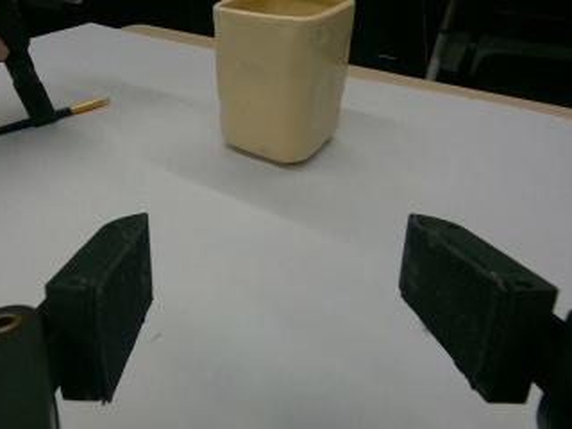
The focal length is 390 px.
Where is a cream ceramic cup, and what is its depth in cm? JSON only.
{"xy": [283, 38], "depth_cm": 24.3}
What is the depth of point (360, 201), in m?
0.276
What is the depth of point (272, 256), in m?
0.236
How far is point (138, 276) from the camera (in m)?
0.086
